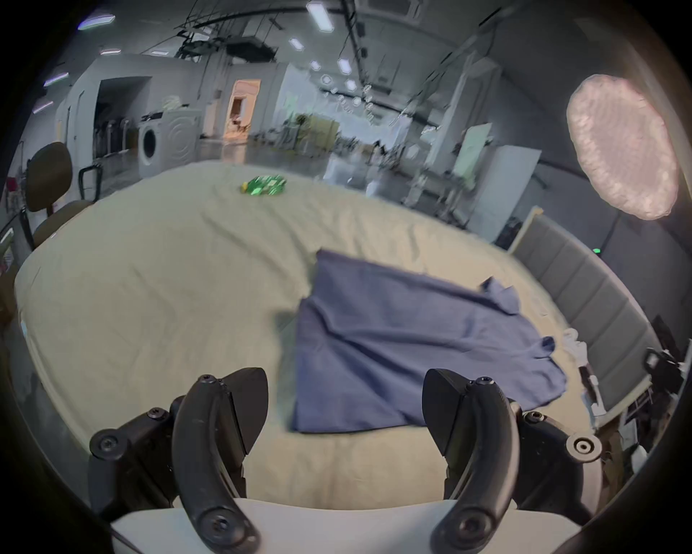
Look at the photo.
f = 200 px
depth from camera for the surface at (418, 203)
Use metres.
I'd say 3.618 m.
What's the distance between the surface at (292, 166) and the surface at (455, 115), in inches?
Around 185.8 in.
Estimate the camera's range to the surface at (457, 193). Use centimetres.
The camera is 327.9 cm from the surface at (457, 193).
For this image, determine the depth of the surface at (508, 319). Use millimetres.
I'd say 435 mm.
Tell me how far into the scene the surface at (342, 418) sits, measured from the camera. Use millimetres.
It's roughly 180 mm from the lens.
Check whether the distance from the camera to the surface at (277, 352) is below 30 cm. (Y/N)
Y
